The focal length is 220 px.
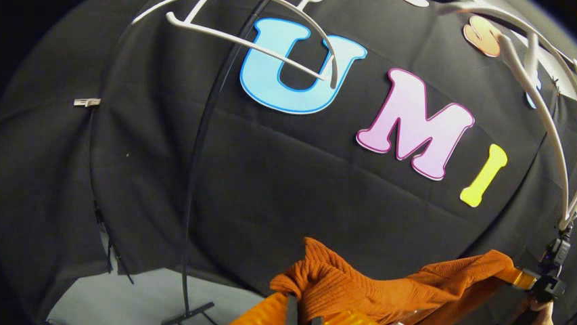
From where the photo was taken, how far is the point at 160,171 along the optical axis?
728 mm

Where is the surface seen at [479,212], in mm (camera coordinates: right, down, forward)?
(784, 203, 608)

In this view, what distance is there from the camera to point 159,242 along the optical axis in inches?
35.63

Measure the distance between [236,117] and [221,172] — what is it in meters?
0.216

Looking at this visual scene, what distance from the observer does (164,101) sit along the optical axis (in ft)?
2.017

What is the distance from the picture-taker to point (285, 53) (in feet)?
1.696

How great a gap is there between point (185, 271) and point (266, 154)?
0.475m

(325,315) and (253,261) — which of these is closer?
(325,315)

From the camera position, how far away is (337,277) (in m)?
0.107

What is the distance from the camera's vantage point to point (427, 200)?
2.057 feet

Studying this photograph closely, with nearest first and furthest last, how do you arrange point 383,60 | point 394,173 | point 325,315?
point 325,315
point 383,60
point 394,173

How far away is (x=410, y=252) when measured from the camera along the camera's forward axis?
71.9 centimetres

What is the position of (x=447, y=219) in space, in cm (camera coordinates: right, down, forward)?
(61.0, 22.8, 63.9)

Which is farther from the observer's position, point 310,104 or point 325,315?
point 310,104

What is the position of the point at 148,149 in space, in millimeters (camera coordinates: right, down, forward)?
(-528, -73, 693)

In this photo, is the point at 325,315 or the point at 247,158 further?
the point at 247,158

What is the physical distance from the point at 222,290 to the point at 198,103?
1.068 meters

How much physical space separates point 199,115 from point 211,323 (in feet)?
3.453

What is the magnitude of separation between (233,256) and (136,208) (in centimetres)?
53.0

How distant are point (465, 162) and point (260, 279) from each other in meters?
1.048

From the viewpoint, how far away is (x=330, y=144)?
0.610m

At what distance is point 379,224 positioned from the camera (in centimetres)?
69.2

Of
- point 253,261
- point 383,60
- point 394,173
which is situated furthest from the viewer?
point 253,261
